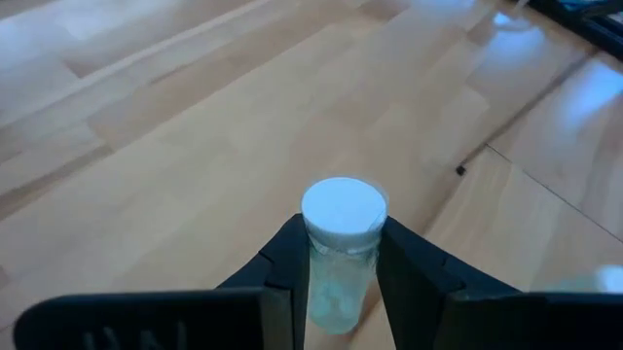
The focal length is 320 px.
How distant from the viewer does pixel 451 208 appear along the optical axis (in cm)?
26.8

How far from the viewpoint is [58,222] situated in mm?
240

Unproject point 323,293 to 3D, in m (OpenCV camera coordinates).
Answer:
(0.003, 0.041, 0.111)

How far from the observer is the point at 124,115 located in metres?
0.29

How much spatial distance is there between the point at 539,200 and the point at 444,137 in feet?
0.39

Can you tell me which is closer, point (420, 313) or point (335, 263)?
point (420, 313)

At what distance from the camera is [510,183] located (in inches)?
11.62

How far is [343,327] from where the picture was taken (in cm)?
13.0

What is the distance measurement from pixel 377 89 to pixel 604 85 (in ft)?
1.32

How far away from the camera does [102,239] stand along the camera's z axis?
24.0cm

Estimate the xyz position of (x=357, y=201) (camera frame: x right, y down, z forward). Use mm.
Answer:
(13, 7, 98)

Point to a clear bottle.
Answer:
(339,255)

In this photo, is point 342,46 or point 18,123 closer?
point 18,123

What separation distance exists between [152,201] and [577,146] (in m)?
0.51

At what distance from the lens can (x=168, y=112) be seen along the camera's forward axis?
30.7 cm

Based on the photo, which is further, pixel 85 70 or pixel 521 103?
pixel 521 103

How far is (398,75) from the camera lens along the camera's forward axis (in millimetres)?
405

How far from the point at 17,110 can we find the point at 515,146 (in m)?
0.52
